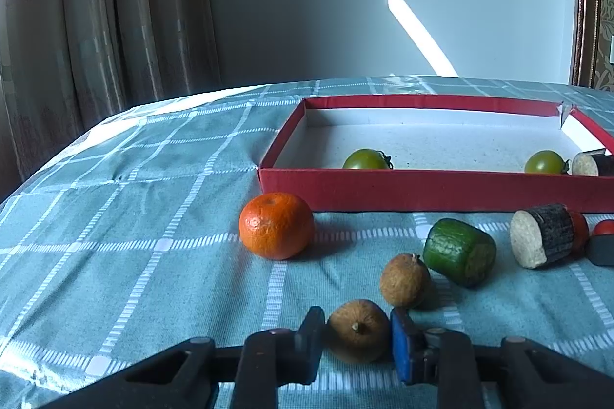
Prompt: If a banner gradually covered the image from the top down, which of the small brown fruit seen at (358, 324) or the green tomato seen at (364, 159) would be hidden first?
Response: The green tomato

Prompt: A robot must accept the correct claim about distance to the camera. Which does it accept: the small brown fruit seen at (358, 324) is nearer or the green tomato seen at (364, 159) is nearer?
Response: The small brown fruit is nearer

